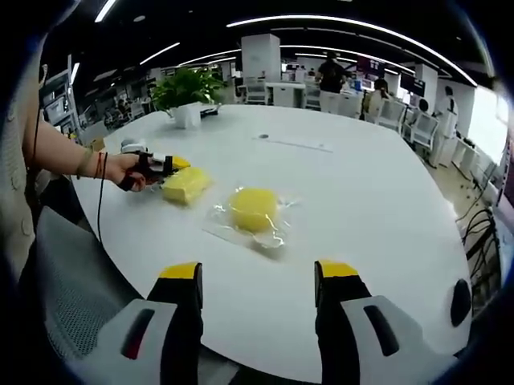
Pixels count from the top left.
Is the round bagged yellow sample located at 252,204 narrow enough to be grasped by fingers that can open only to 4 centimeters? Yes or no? No
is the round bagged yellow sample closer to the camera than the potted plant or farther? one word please Closer
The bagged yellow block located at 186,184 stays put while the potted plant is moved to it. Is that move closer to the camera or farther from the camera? Closer
